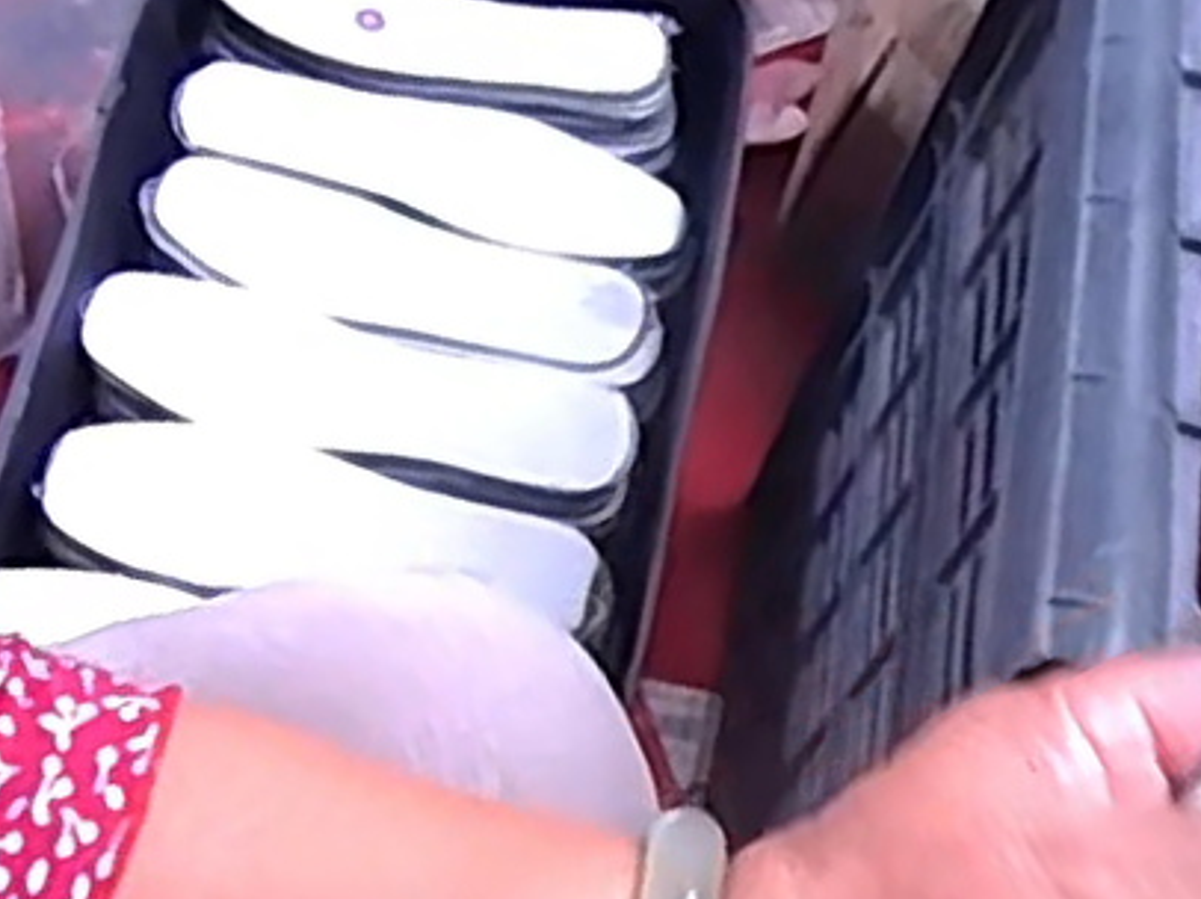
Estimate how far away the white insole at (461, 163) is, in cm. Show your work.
Edge pixels: (172, 102), (686, 221)
Actual size ≈ 24.6 cm
Size in the image = √((686 − 172)² + (221 − 102)²) = 528 px
Focal length ≈ 1830 px
Depth = focal length × actual size ÷ size in the image = 1830 × 24.6 ÷ 528 = 85.3 cm
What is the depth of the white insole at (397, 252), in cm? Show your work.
Edge pixels: (141, 195), (653, 344)
Actual size ≈ 24.2 cm
Size in the image = √((653 − 141)² + (344 − 195)²) = 533 px
Depth = focal length × actual size ÷ size in the image = 1830 × 24.2 ÷ 533 = 83.1 cm
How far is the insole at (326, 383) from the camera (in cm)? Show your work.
Edge pixels: (81, 323), (633, 463)
Actual size ≈ 24.0 cm
Size in the image = √((633 − 81)² + (463 − 323)²) = 569 px
Depth = focal length × actual size ÷ size in the image = 1830 × 24.0 ÷ 569 = 77.2 cm
